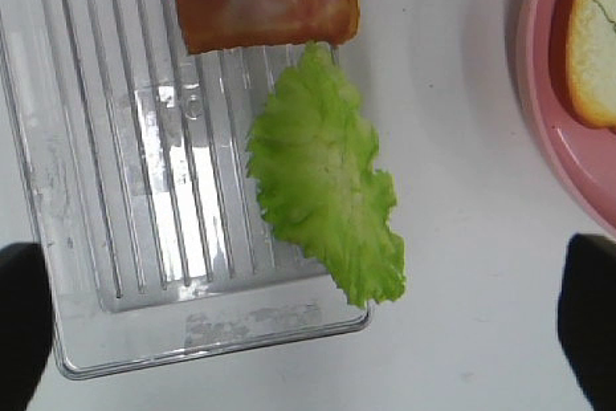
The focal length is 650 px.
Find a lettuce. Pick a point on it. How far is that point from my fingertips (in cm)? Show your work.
Where the fingertips would meet: pixel (304, 284), depth ≈ 12.1 cm
Lettuce: pixel (321, 174), depth ≈ 30.1 cm
Ahead = object depth − fingertip depth = 30.1 − 12.1 = 18.0 cm
Right of the fingertips ≈ 0.8 cm
Down from the fingertips ≈ -0.3 cm
Straight-line distance = √(ahead² + right² + down²) = √(18.0² + 0.8² + (-0.3)²) = 18.0 cm
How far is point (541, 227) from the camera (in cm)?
33.1
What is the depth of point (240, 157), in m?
0.316
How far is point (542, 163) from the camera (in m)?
0.328
